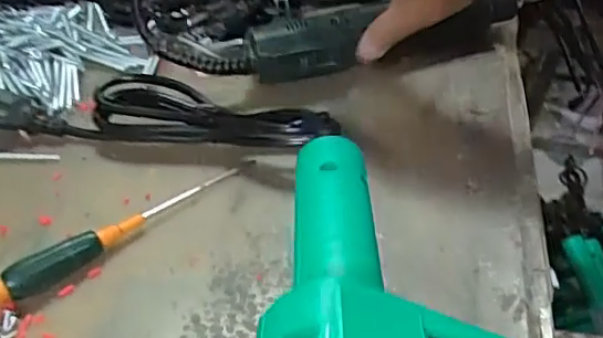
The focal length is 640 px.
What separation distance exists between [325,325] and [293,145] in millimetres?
205

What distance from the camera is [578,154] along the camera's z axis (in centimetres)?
139.5

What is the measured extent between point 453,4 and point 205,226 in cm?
18.3

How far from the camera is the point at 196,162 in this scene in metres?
0.411

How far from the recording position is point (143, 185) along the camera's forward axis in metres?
0.402

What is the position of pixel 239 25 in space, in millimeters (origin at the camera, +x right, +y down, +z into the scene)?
(-46, -109, 487)

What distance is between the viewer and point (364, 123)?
0.423 m

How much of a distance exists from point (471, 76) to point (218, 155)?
190 millimetres

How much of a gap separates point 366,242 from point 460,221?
0.413 ft

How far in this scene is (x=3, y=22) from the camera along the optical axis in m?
0.516

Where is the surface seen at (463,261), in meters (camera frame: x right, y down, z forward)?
(0.083, 0.047, 0.327)

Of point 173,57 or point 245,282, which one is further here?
point 173,57

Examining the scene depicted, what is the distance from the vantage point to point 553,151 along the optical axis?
139.9 centimetres

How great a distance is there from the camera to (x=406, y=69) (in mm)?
465

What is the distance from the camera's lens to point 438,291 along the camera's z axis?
315 mm

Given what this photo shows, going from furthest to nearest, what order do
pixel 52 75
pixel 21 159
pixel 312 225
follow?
pixel 52 75 > pixel 21 159 > pixel 312 225

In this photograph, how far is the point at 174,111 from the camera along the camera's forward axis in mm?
414

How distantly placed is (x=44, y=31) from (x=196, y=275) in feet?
0.919

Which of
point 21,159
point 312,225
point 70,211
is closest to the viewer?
point 312,225

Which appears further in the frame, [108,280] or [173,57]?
[173,57]

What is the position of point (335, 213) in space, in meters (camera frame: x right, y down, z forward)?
(0.014, 0.017, 0.253)

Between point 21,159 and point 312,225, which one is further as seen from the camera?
point 21,159

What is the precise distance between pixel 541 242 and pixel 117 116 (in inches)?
10.49
